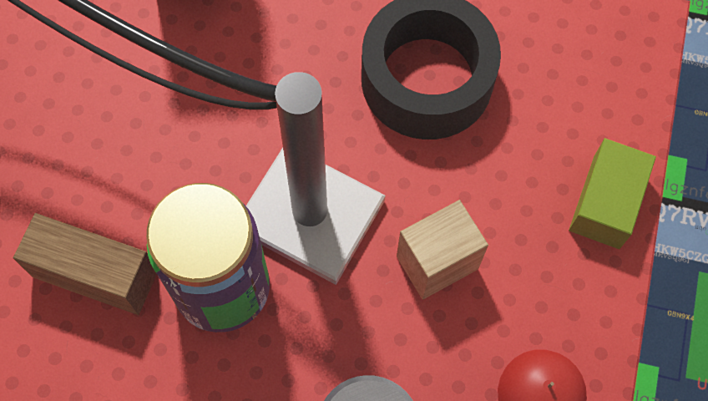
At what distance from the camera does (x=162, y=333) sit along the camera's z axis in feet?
2.576

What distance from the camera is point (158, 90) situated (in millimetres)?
857

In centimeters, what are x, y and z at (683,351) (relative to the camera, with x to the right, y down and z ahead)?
(53.9, 24.7, 168.2)

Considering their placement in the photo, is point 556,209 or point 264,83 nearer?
point 264,83

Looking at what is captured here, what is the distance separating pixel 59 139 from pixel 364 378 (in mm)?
350

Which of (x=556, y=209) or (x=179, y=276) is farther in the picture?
(x=556, y=209)

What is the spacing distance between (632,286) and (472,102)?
19.0cm

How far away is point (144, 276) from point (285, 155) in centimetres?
16.4

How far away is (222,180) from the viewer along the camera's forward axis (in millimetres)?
829

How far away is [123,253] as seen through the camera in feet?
2.470

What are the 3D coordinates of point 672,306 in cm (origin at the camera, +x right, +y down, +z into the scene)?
(52.9, 17.6, 170.8)

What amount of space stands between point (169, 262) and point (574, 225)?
32.3 cm

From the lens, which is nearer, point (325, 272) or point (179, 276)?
point (179, 276)

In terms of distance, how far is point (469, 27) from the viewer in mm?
825

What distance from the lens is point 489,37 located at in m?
0.822

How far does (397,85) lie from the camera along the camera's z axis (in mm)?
807

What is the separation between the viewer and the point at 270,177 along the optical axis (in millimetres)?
814
